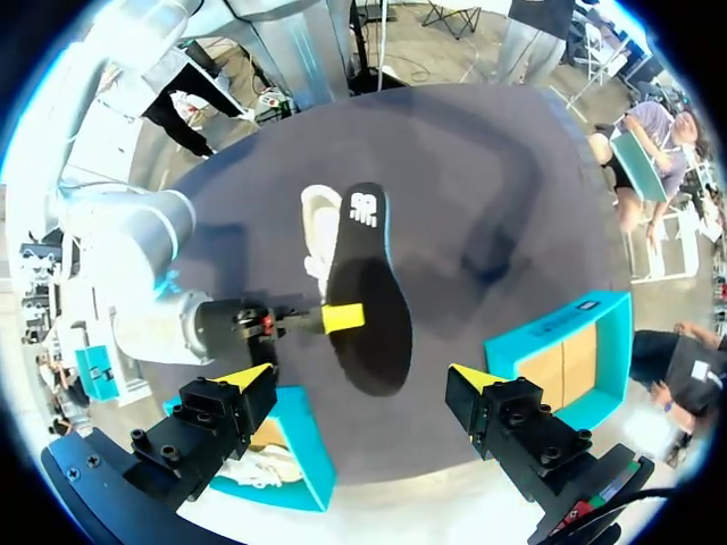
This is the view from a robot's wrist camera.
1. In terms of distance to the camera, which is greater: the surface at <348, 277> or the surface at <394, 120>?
The surface at <394, 120>.
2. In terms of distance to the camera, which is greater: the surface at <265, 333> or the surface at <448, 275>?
The surface at <448, 275>.
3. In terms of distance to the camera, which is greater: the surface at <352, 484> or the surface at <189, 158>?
The surface at <189, 158>.
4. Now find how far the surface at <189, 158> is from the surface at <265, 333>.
2.06 meters.
